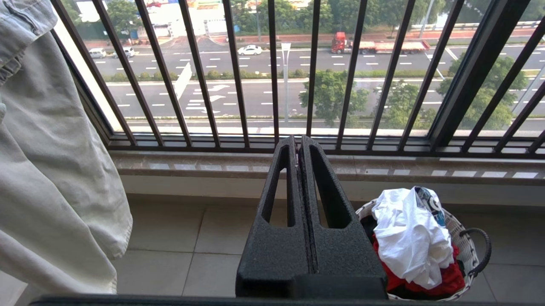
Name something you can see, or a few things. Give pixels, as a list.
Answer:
- tiled floor (204, 238)

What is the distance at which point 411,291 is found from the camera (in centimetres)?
80.9
